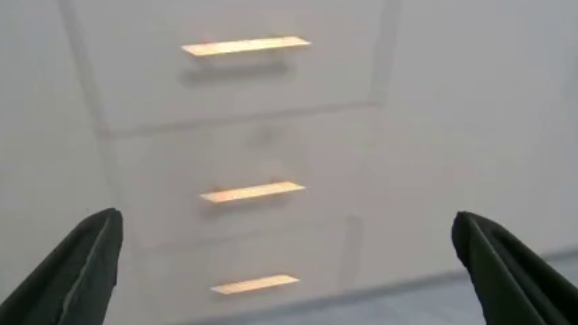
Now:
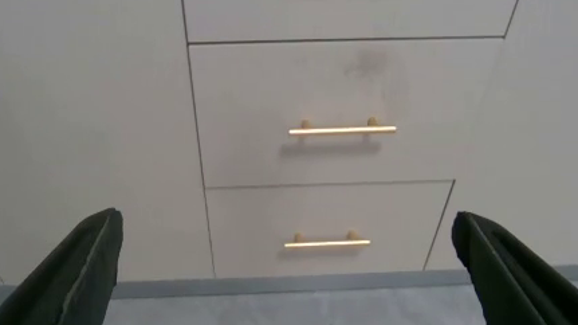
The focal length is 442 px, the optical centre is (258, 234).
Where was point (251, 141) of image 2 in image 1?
[172, 207]
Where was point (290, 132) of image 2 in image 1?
[207, 197]
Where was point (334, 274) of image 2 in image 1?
[265, 305]
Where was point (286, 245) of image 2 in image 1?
[216, 287]
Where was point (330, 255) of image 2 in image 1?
[258, 291]
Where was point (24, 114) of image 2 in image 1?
out of view
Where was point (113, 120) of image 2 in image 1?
[40, 204]
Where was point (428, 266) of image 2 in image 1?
[345, 287]
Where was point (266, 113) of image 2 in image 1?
[182, 183]
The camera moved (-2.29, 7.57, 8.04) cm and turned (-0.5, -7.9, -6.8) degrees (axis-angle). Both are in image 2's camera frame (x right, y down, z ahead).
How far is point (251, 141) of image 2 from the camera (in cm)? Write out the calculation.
Match in image 1: (172, 207)
Lens distortion: small
Without the rotation = (172, 207) rotated by (0.5, 7.9, 6.8) degrees = (238, 197)
Parallax in y = 197 - 141 = 56 px
Pixels from centre = 197 - 234 = -37 px
Depth = (focal length * move down - pixels from centre * move ahead) / parallax = (442 * 7.57 - (-37) * 8.04) / 56 = (3345.94 - (-297.48)) / 56 = 3643.42 / 56 = 65.1 cm
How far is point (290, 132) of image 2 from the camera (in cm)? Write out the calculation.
Match in image 1: (207, 197)
Lens distortion: small
Without the rotation = (207, 197) rotated by (0.5, 7.9, 6.8) degrees = (273, 191)
Parallax in y = 191 - 132 = 59 px
Pixels from centre = 191 - 234 = -43 px
Depth = (focal length * move down - pixels from centre * move ahead) / parallax = (442 * 7.57 - (-43) * 8.04) / 59 = (3345.94 - (-345.72)) / 59 = 3691.66 / 59 = 62.6 cm
